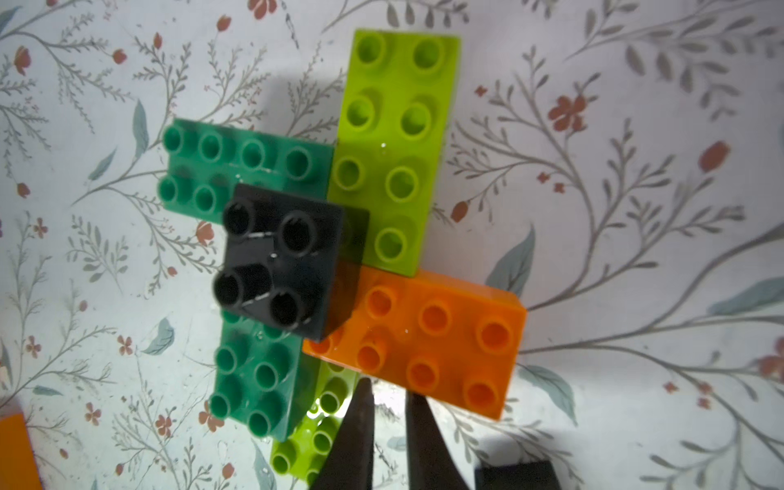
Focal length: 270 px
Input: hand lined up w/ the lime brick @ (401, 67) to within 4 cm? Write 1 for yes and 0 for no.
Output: 0
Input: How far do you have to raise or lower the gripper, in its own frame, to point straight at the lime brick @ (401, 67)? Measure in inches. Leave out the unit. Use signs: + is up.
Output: 4
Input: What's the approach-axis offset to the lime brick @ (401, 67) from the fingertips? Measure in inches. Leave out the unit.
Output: 1
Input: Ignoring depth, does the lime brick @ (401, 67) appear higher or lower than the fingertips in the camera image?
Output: higher
